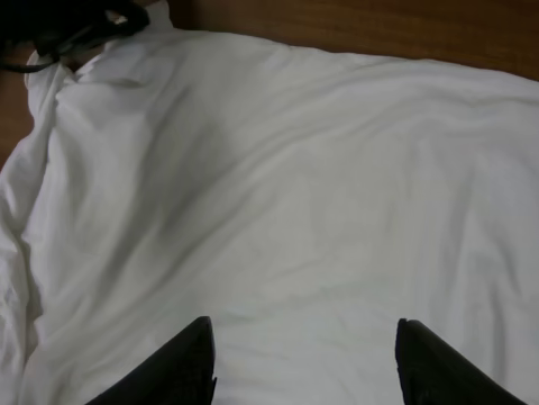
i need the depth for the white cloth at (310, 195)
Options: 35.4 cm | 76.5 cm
35.4 cm
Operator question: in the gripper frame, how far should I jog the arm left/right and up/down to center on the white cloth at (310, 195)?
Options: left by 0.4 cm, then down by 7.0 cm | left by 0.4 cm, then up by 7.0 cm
left by 0.4 cm, then down by 7.0 cm
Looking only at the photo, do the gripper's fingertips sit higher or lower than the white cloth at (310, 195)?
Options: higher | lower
lower
